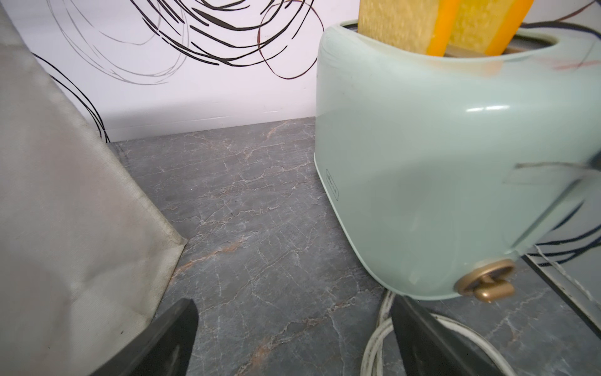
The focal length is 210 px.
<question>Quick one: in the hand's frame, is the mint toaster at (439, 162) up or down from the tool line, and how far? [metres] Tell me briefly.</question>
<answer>Shift 0.052 meters up.</answer>
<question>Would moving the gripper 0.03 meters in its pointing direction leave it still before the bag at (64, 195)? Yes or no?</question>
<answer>yes</answer>
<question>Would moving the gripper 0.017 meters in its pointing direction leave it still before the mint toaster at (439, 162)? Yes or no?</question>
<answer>yes</answer>
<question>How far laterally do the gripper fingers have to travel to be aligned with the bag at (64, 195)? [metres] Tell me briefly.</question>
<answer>Something like 0.142 meters left.</answer>
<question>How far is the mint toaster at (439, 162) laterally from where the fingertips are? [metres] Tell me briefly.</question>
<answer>About 0.070 meters right, I think.</answer>
